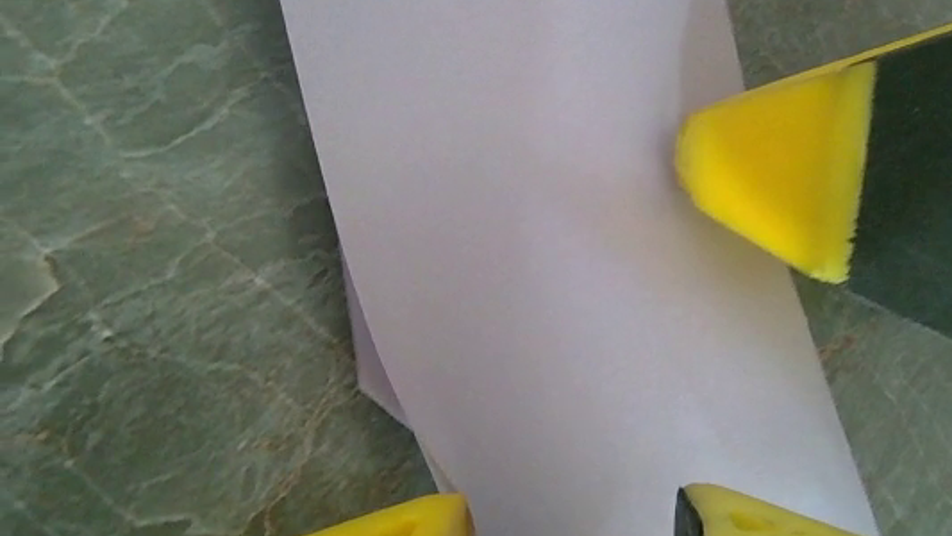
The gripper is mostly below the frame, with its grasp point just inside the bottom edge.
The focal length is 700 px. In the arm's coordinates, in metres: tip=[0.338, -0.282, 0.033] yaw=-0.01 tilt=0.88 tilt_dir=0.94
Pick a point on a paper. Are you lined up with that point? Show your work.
Paper: pixel (506, 8)
Going straight down, the gripper lands at: (501, 510)
Gap right in the image ≈ -0.001 m
Gap up in the image ≈ 0.086 m
Image right, in the arm's axes = (cos(yaw), sin(yaw)) = (cos(-0.01), sin(-0.01)) = (1.000, -0.010)
Image up, in the arm's axes = (-sin(yaw), cos(yaw)) = (0.010, 1.000)
Move = gap right × image right + gap up × image up = -0.001 × (1.000, -0.010) + 0.086 × (0.010, 1.000) = (0.000, 0.086) m
Target = tip + move = (0.338, -0.282) + (0.000, 0.086) = (0.338, -0.196) m
Distance to move = √(0.000² + 0.086²) = 0.086 m
Lined up (within 0.02 m)? 0.086 ≥ 0.02, so no
